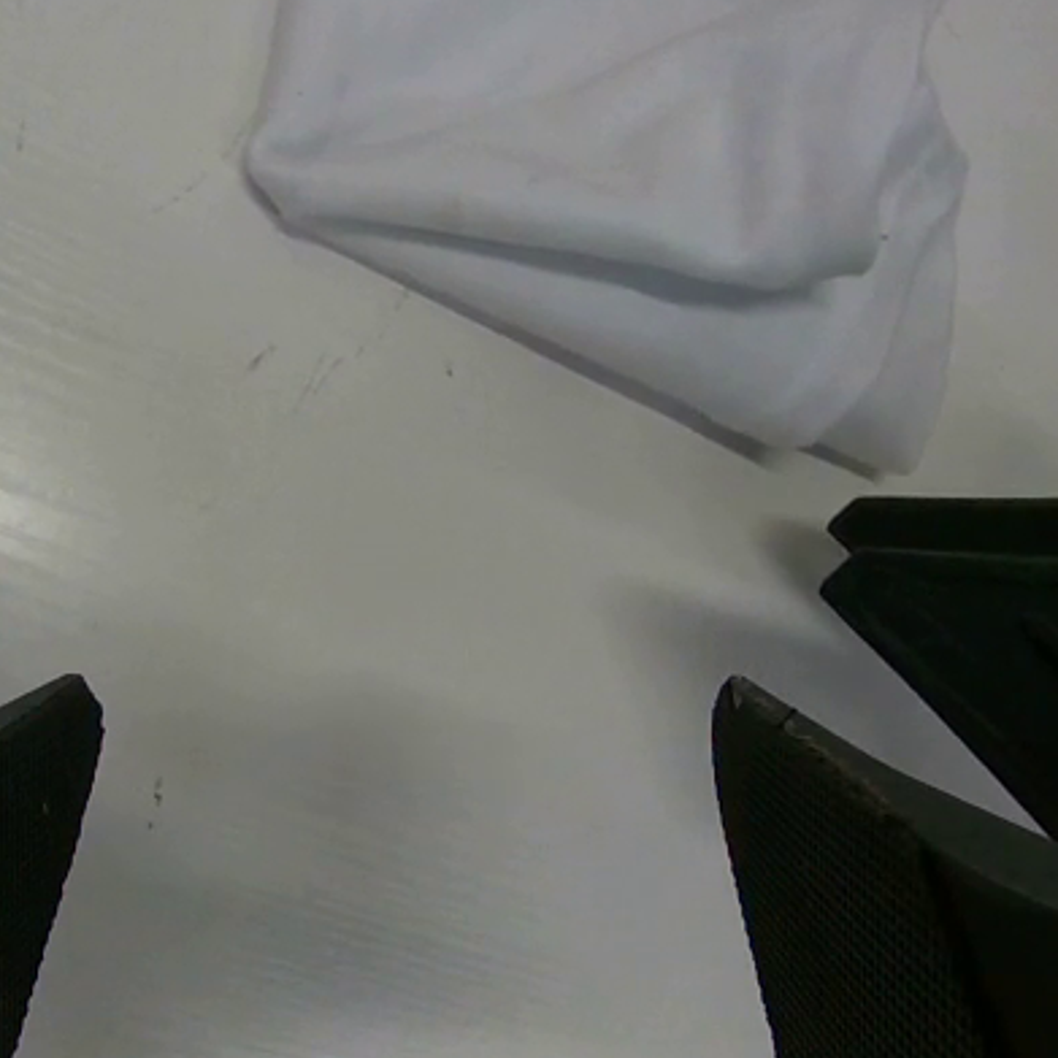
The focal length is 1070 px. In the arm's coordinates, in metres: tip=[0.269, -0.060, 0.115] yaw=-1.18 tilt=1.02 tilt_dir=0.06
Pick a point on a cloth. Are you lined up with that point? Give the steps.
Cloth: at (648, 142)
Spot straight below the gripper: (203, 667)
Offset right in the picture: about 0.093 m
Offset up in the picture: about 0.126 m
Picture right, in the arm's axes = (cos(yaw), sin(yaw)) = (cos(-1.18), sin(-1.18)) = (0.381, -0.925)
Picture up, in the arm's axes = (-sin(yaw), cos(yaw)) = (0.925, 0.381)
Move = offset right * picture right + offset up * picture up = 0.093 * (0.381, -0.925) + 0.126 * (0.925, 0.381) = (0.152, -0.038) m
New position = tip + move = (0.269, -0.060) + (0.152, -0.038) = (0.421, -0.098) m
Length of the move = sqrt(0.152^2 + (-0.038)^2) = 0.157 m
Lined up (within 0.02 m)? 0.157 >= 0.02, so no
